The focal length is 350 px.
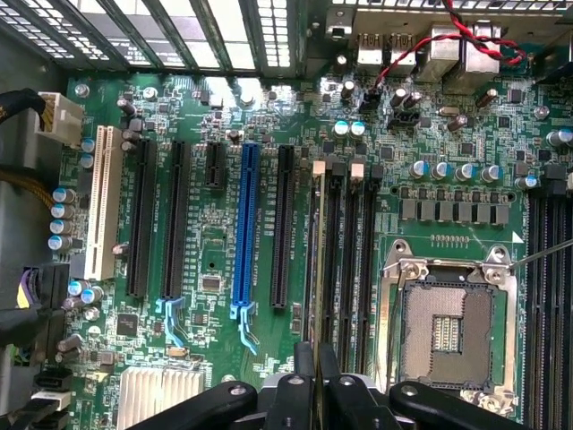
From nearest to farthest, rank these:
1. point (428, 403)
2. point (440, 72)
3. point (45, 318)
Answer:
point (428, 403) → point (45, 318) → point (440, 72)

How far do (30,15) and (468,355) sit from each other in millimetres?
280

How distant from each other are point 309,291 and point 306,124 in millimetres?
98

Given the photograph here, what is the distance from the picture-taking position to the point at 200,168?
8.19 inches

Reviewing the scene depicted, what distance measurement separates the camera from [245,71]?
0.205 meters

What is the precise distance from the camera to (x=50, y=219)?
8.19 inches

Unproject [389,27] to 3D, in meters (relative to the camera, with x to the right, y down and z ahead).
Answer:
(0.055, -0.101, 0.184)

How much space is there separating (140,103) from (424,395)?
0.208m

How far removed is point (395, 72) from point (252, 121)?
0.286ft

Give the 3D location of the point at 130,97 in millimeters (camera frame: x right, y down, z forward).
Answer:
(-93, -73, 210)

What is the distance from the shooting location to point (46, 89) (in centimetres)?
20.4

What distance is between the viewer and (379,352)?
198 mm

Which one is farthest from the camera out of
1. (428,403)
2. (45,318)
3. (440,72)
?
(440,72)

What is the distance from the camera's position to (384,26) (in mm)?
184

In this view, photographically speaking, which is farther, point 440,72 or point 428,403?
point 440,72

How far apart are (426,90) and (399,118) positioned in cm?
2.8

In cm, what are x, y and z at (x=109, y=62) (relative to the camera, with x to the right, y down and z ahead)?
(-10.2, -9.1, 20.3)

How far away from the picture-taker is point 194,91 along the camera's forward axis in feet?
0.691

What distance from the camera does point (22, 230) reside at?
192 millimetres

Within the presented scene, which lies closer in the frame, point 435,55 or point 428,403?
point 428,403

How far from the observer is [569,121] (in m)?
0.202

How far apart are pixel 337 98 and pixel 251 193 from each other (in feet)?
0.251

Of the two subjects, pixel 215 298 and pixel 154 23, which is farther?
pixel 215 298
